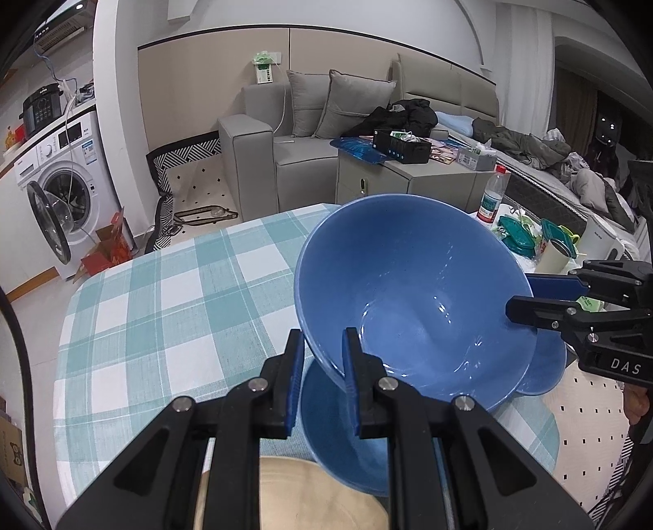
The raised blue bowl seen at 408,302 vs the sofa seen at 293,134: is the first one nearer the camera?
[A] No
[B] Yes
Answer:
B
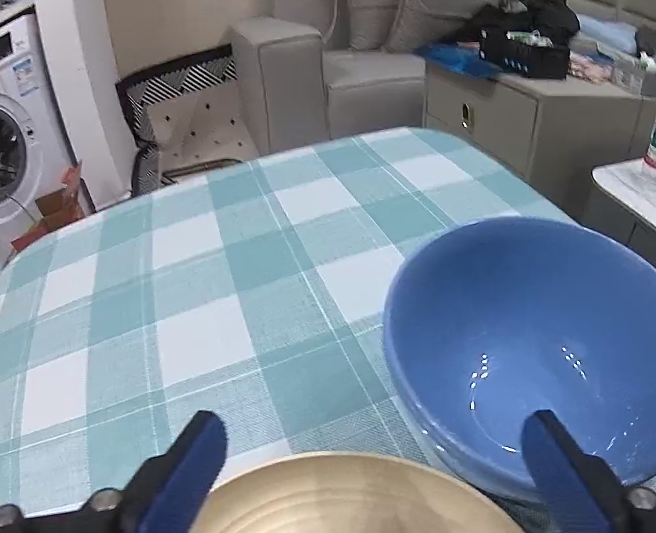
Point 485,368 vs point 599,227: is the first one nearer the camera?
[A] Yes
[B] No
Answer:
A
